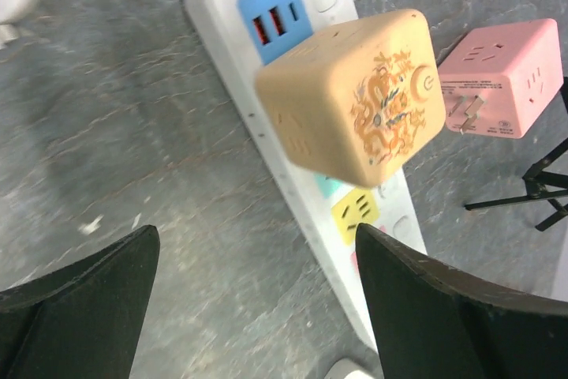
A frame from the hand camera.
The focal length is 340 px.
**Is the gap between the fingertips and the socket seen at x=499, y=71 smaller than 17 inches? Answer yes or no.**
Yes

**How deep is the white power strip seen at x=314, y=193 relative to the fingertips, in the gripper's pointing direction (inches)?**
1.8

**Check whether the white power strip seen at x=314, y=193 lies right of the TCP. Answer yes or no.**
Yes

